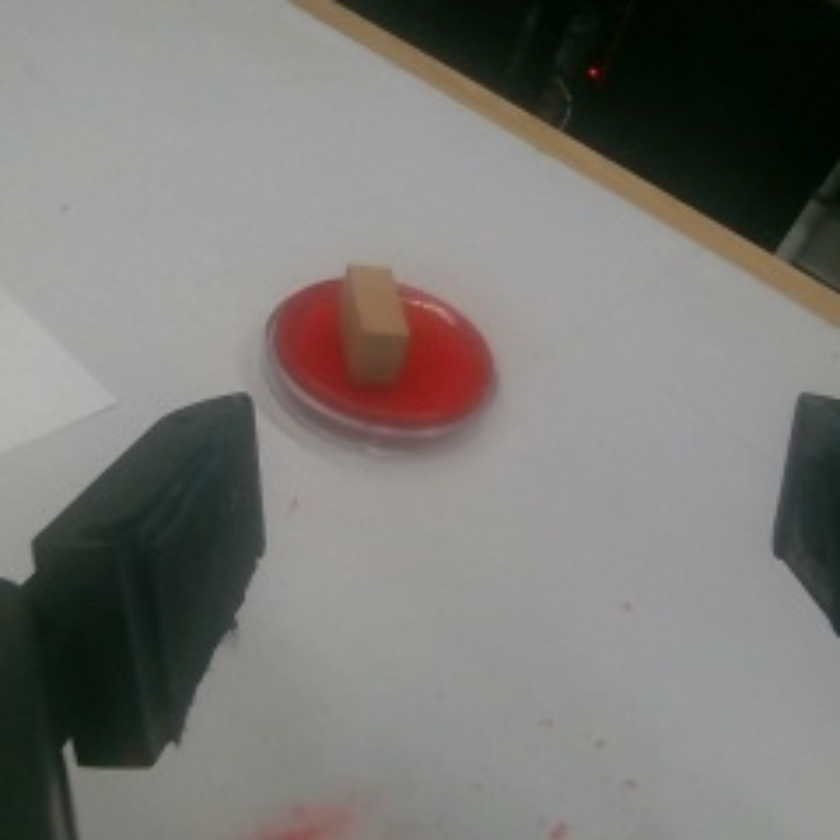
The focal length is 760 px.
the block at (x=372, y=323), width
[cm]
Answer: 1.9 cm
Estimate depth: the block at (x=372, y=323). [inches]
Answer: 8.9 in
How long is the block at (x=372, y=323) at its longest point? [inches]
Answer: 1.5 in
